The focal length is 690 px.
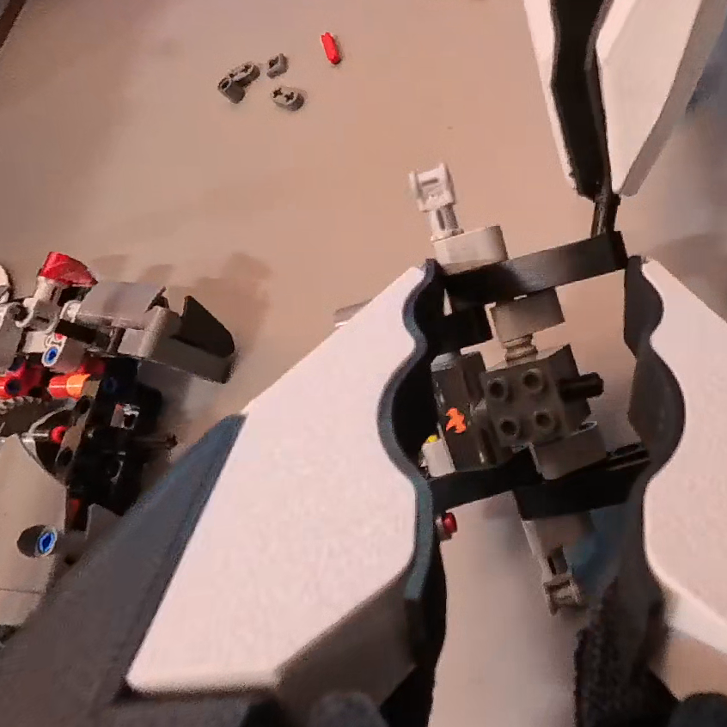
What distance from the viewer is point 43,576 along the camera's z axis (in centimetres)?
20.2

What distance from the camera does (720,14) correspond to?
108 mm

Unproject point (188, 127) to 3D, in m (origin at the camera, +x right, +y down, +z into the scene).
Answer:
(-0.069, -0.101, 0.318)

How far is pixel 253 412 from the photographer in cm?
10.0

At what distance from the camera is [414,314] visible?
117mm

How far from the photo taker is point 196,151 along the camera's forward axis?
30.9 cm

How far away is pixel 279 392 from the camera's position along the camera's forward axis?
103 millimetres

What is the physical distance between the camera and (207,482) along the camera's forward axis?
9.0 cm

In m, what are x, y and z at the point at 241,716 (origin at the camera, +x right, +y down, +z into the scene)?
(-0.009, 0.030, 0.065)

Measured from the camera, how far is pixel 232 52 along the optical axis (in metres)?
0.321

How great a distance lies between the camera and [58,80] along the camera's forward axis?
1.309 feet
